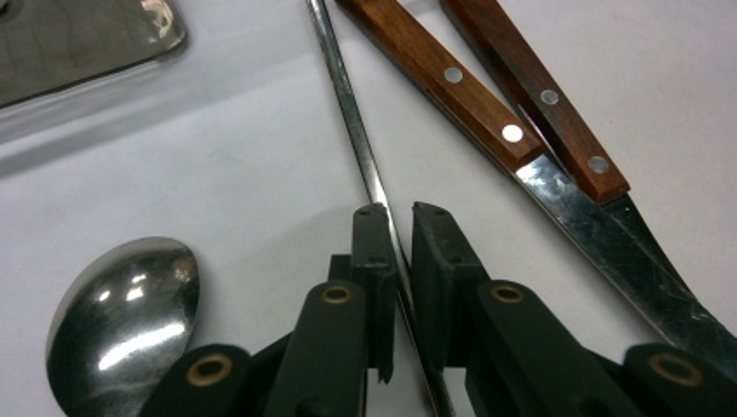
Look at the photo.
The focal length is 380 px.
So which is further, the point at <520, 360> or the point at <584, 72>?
Looks like the point at <584, 72>.
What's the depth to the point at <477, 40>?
I'd say 5.3 inches.
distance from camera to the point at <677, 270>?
Around 4.4 inches.
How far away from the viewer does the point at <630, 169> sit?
4.9 inches from the camera.
